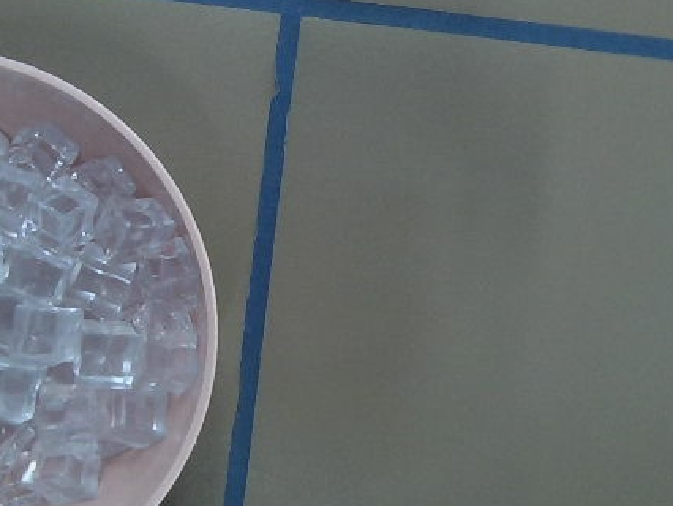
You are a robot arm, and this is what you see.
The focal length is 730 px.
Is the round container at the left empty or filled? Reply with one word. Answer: Filled
Checking: how far is the pink bowl at pixel (177, 437) from my camera right now? Measure in cm. Just the number. Answer: 28.8
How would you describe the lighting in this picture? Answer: Dim and fairly even
distance camera the spot at pixel (409, 268)
Measure in cm. Just the number. Answer: 36.3
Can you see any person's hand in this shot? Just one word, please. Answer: No
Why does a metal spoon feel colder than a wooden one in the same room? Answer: Metal conducts heat away from your hand faster than wood does.
What distance is there between the pink bowl at pixel (177, 437) and the spot at pixel (283, 196)? Measure in cm. Just the number. Answer: 13.0
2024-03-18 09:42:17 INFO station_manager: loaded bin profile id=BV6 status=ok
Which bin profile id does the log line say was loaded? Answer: BV6
